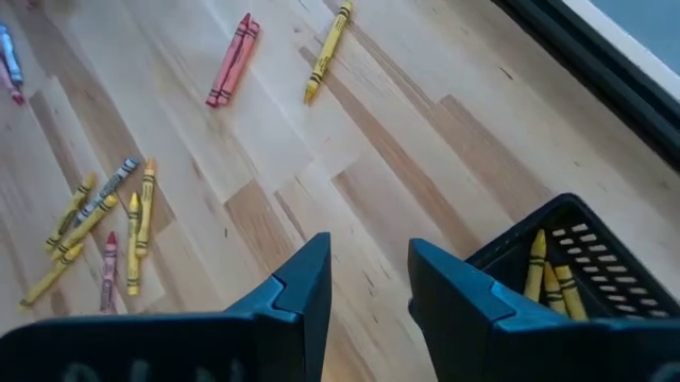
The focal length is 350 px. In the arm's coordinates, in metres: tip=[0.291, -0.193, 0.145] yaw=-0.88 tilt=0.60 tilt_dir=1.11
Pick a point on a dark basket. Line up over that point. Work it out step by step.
Dark basket: pixel (622, 292)
Spot straight below the gripper: (417, 252)
Offset right in the picture: about 0.118 m
Offset up in the picture: about -0.024 m
Picture right, in the arm's axes = (cos(yaw), sin(yaw)) = (cos(-0.88), sin(-0.88)) = (0.637, -0.771)
Picture up, in the arm's axes = (-sin(yaw), cos(yaw)) = (0.771, 0.637)
Move = offset right * picture right + offset up * picture up = 0.118 * (0.637, -0.771) + (-0.024) * (0.771, 0.637) = (0.057, -0.106) m
Goal = tip + move = (0.291, -0.193) + (0.057, -0.106) = (0.348, -0.299) m
Length of the move = sqrt(0.057^2 + (-0.106)^2) = 0.120 m
Lined up before the move (within 0.02 m)? 0.120 >= 0.02, so no
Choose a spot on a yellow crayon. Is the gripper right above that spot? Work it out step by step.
Yellow crayon: pixel (86, 185)
Spot straight below the gripper: (417, 252)
Offset right in the picture: about -0.317 m
Offset up in the picture: about 0.065 m
Picture right, in the arm's axes = (cos(yaw), sin(yaw)) = (cos(-0.88), sin(-0.88)) = (0.637, -0.771)
Picture up, in the arm's axes = (-sin(yaw), cos(yaw)) = (0.771, 0.637)
Move = offset right * picture right + offset up * picture up = -0.317 * (0.637, -0.771) + 0.065 * (0.771, 0.637) = (-0.152, 0.286) m
Goal = tip + move = (0.291, -0.193) + (-0.152, 0.286) = (0.139, 0.093) m
Length of the move = sqrt((-0.152)^2 + 0.286^2) = 0.324 m
Lined up (within 0.02 m)? 0.324 >= 0.02, so no
